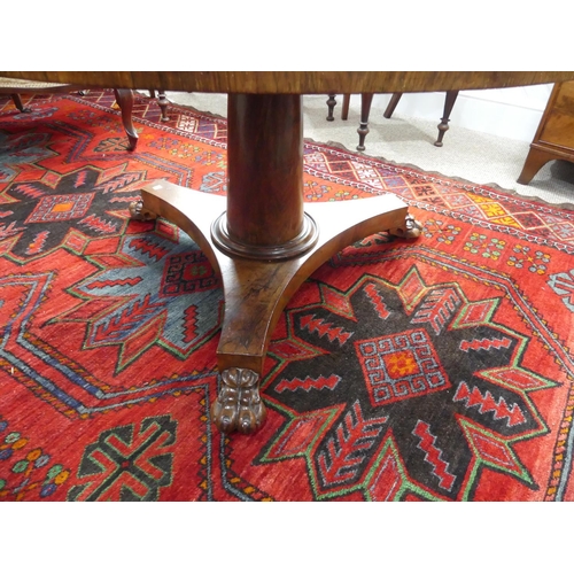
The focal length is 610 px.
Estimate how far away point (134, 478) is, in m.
1.212
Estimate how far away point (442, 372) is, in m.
1.418
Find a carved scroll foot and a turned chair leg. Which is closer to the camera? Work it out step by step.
Carved scroll foot: pixel (239, 402), depth ≈ 127.8 cm
Turned chair leg: pixel (126, 115), depth ≈ 227.5 cm
Depths: 127.8 < 227.5
Answer: carved scroll foot
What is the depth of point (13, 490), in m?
1.187
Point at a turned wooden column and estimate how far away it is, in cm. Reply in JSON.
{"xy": [264, 169], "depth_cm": 137.6}
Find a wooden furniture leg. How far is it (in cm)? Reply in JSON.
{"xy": [264, 239], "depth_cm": 148.3}
